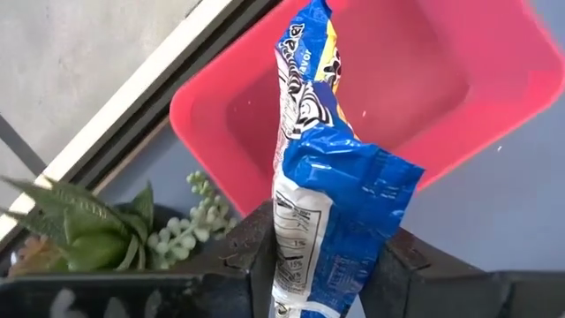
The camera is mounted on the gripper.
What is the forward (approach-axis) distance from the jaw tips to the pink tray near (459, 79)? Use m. about 0.113 m
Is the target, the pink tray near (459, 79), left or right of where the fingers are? right
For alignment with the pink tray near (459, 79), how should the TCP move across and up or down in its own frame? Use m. 0.114 m right; 0.041 m up
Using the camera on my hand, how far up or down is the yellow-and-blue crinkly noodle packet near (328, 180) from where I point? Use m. 0.030 m up
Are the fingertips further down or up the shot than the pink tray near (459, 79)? down
